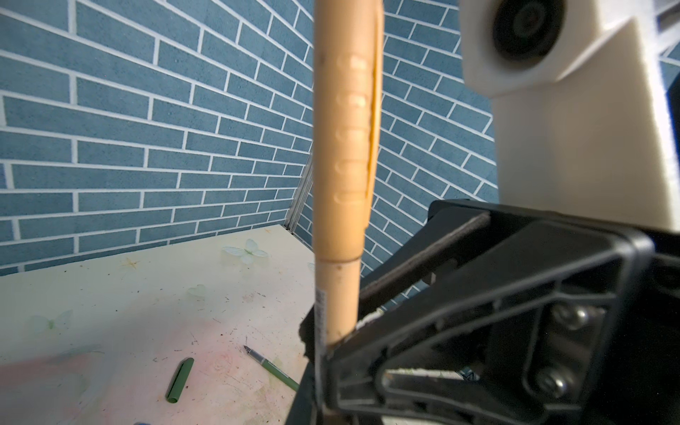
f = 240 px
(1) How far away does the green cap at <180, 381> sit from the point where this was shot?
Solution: The green cap at <180, 381> has a depth from the camera of 0.34 m.
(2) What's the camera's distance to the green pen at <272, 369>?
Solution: By my estimate, the green pen at <272, 369> is 0.42 m from the camera.
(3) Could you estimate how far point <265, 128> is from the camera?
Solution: The estimated depth of point <265, 128> from the camera is 0.61 m.
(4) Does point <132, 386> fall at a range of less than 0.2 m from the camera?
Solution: no
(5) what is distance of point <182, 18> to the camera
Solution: Along the camera's viewing axis, point <182, 18> is 0.37 m out.
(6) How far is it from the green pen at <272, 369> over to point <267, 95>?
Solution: The estimated distance from point <267, 95> to the green pen at <272, 369> is 0.54 m.
